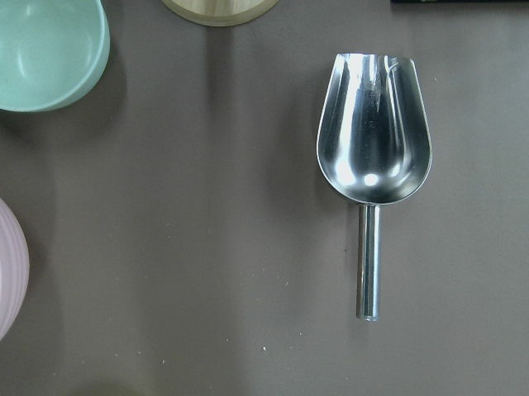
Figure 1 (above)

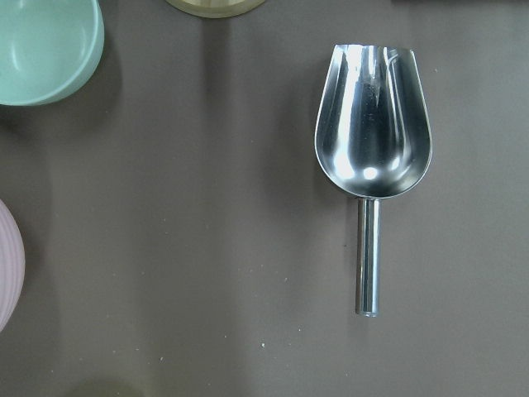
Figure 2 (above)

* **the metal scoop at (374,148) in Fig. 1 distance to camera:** 33.7 cm
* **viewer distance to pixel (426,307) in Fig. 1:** 36.2 cm
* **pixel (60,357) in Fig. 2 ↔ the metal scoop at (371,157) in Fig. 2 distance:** 34.5 cm
